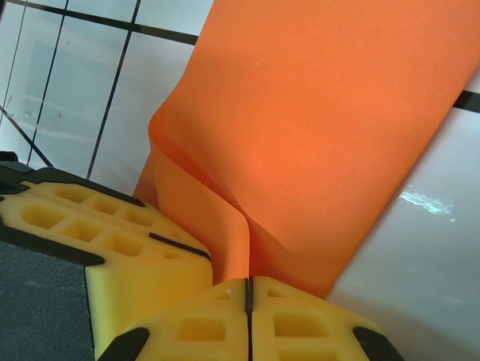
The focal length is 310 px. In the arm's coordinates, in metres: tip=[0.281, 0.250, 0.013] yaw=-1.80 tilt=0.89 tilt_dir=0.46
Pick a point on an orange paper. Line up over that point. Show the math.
Orange paper: pixel (315, 91)
Spot straight below the gripper: (260, 293)
Error right in the image ≈ 0.023 m
Error up in the image ≈ 0.058 m
Image right, in the arm's axes = (cos(yaw), sin(yaw)) = (cos(-1.80), sin(-1.80)) = (-0.227, -0.974)
Image up, in the arm's axes = (-sin(yaw), cos(yaw)) = (0.974, -0.227)
Move = error right × image right + error up × image up = 0.023 × (-0.227, -0.974) + 0.058 × (0.974, -0.227) = (0.051, -0.036) m
New position = tip + move = (0.281, 0.250) + (0.051, -0.036) = (0.332, 0.214) m
Length of the move = √(0.051² + (-0.036)²) = 0.062 m
Lined up before the move (within 0.02 m)? 0.062 ≥ 0.02, so no
